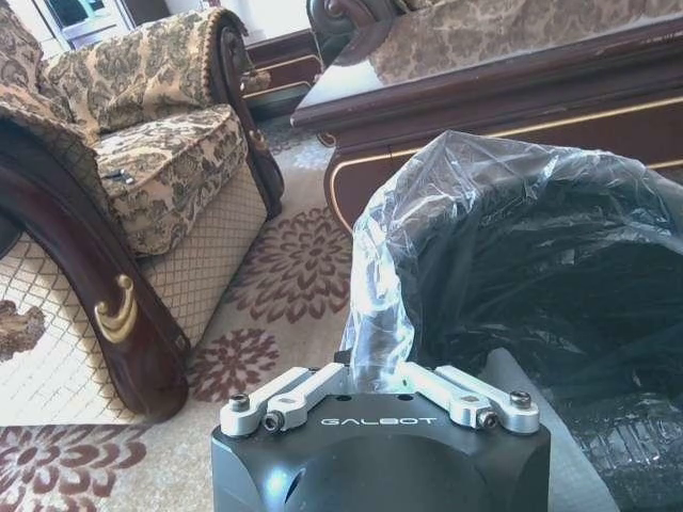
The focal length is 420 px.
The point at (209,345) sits 41.4 inches from the camera.
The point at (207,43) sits 46.7 inches from the camera.
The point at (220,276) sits 44.3 inches from the camera.
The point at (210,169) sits 39.6 inches from the camera.
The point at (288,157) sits 80.9 inches from the camera.
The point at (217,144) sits 41.0 inches from the camera.
